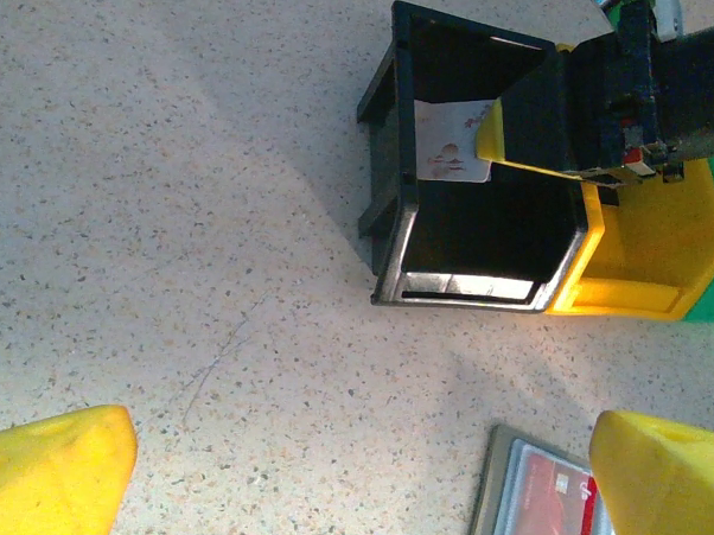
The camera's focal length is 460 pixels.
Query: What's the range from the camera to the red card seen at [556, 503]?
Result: approximately 28.7 cm
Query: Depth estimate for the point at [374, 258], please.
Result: approximately 30.7 cm
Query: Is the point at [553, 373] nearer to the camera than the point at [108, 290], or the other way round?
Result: the point at [108, 290]
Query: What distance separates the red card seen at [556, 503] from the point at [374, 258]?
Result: approximately 19.2 cm
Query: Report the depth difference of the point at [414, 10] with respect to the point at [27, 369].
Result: approximately 4.8 cm
